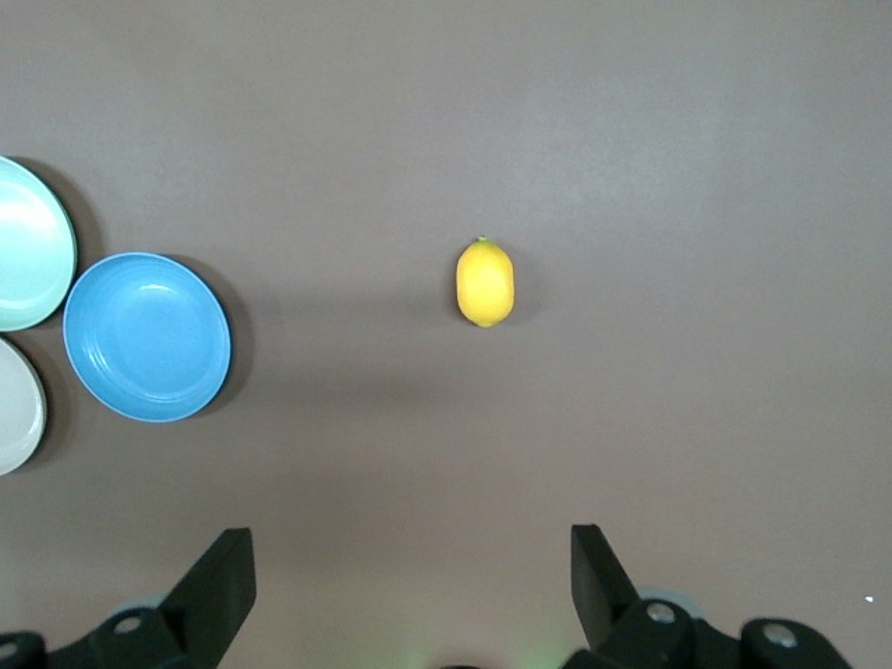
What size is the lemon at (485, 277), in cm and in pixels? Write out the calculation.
Real size ≈ 9.0 cm
Edges: (485, 239), (485, 326)
Apparent size = 326 - 239 = 87 px
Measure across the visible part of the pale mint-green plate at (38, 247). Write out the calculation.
Real size ≈ 16.1 cm
Edges: (38, 179), (38, 322)
Apparent size = 322 - 179 = 143 px
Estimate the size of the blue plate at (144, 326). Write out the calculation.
Real size ≈ 19.7 cm
Edges: (83, 274), (210, 400)
Apparent size = sqrt((210 - 83)^2 + (400 - 274)^2) = 179 px
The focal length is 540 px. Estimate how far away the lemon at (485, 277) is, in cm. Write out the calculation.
Distance from the camera = focal length * real size / apparent size = 540 * 9.0 / 87 = 55.9 cm
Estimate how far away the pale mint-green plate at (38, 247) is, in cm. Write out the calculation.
Distance from the camera = focal length * real size / apparent size = 540 * 16.1 / 143 = 60.8 cm
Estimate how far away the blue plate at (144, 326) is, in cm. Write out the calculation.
Distance from the camera = focal length * real size / apparent size = 540 * 19.7 / 179 = 59.4 cm
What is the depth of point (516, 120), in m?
0.556
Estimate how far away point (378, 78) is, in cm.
55.8
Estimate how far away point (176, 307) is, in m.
0.613
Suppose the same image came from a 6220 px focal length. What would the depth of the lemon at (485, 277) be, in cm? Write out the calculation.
Distance from the camera = focal length * real size / apparent size = 6220 * 9.0 / 87 = 643.4 cm
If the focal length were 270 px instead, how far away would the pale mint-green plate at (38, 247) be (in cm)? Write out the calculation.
Distance from the camera = focal length * real size / apparent size = 270 * 16.1 / 143 = 30.4 cm
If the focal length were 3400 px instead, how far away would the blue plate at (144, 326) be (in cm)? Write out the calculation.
Distance from the camera = focal length * real size / apparent size = 3400 * 19.7 / 179 = 374.2 cm
